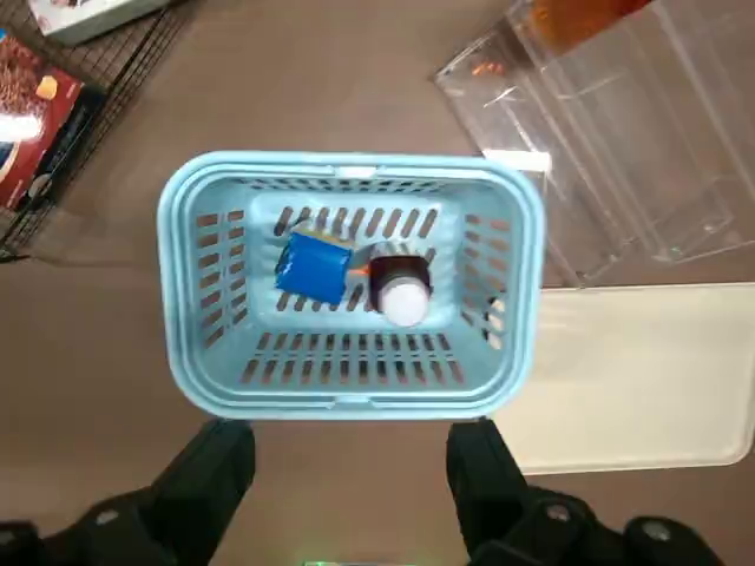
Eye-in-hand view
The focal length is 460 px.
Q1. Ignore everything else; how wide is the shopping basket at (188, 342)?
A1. ~322mm.

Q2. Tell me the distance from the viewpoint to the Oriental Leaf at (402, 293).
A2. ~369mm.

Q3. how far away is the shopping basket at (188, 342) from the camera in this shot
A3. ~398mm.

